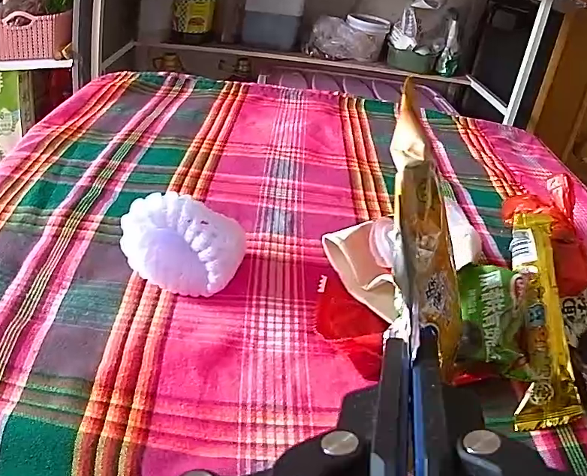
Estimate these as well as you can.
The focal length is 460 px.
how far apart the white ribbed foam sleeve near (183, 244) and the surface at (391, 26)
The white ribbed foam sleeve near (183, 244) and the surface at (391, 26) sit about 120.6 cm from each other.
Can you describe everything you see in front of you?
My gripper is holding a shiny packet upright over a table covered with a plaid cloth. A white ribbed foam piece sits on the left, and a pile of crumpled wrappers lies on the right. Behind the table there are shelves with containers and other household items.
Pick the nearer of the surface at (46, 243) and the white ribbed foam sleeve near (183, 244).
Weighing the surface at (46, 243) against the white ribbed foam sleeve near (183, 244) for camera distance, the nearer is the white ribbed foam sleeve near (183, 244).
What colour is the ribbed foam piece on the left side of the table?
The ribbed foam piece is white.
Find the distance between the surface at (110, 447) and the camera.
The surface at (110, 447) has a depth from the camera of 17.2 cm.
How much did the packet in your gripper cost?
I can't tell from the photo.
